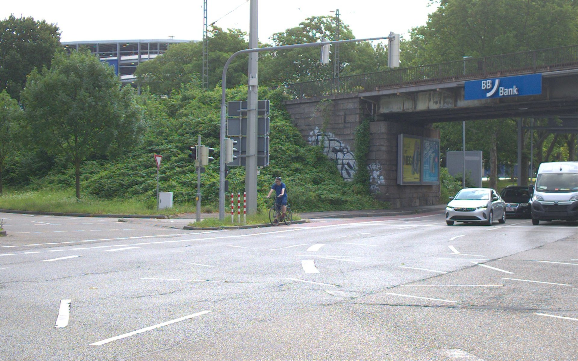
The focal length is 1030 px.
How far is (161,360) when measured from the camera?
998 centimetres

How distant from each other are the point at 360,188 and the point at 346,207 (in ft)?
12.4

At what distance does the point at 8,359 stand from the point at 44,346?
886mm

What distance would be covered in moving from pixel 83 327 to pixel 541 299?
707 centimetres

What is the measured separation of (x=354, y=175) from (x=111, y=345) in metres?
48.0

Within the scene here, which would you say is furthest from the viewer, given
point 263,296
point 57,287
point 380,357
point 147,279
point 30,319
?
point 147,279

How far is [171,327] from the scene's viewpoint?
41.7 ft

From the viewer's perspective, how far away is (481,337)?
11330 millimetres

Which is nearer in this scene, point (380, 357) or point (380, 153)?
point (380, 357)

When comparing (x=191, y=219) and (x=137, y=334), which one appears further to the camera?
(x=191, y=219)

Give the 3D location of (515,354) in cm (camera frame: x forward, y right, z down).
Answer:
(982, 217, 168)

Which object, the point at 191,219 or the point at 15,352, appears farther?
the point at 191,219

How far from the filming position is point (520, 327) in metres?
12.2

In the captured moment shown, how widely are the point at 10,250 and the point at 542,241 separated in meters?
17.7

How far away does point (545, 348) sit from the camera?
1024 centimetres

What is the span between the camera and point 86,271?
76.1ft

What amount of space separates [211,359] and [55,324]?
13.7 feet

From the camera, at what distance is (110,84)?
5660 centimetres

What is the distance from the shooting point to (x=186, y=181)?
58.7 m

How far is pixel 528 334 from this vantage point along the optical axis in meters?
11.5

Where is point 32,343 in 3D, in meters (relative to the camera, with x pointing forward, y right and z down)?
(11.63, -2.87, 1.87)

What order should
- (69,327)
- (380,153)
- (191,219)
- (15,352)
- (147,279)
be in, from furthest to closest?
1. (380,153)
2. (191,219)
3. (147,279)
4. (69,327)
5. (15,352)

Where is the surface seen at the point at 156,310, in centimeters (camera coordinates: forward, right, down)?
(1492, -189, 192)
